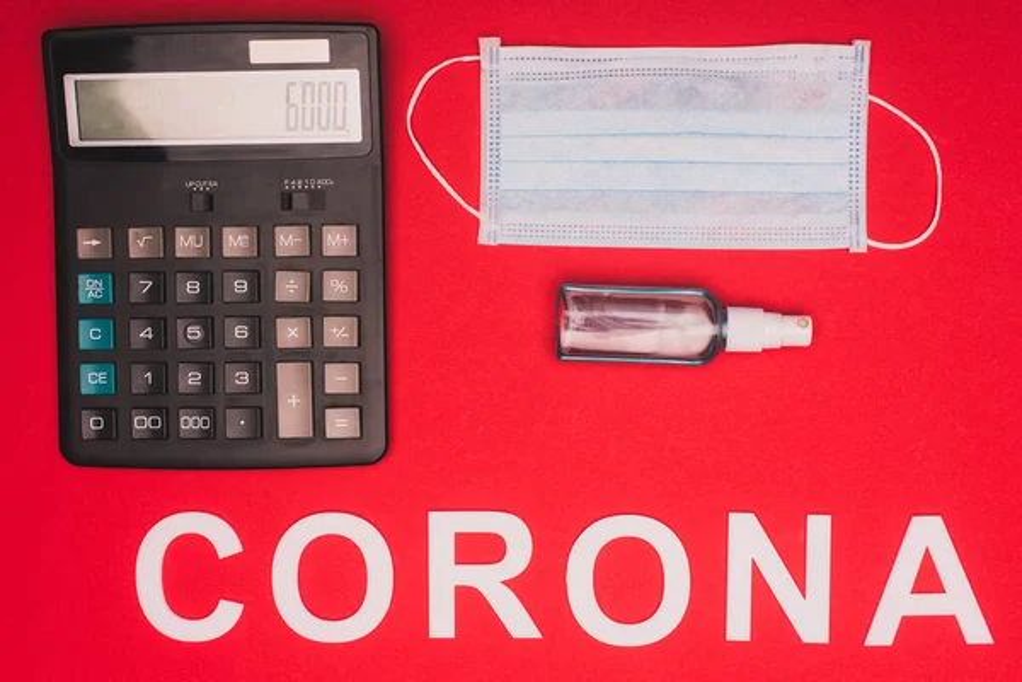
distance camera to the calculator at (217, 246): 508 millimeters.
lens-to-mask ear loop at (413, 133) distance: 524 millimeters.
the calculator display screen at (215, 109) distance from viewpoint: 506 millimeters.
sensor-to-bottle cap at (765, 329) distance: 508 millimeters.
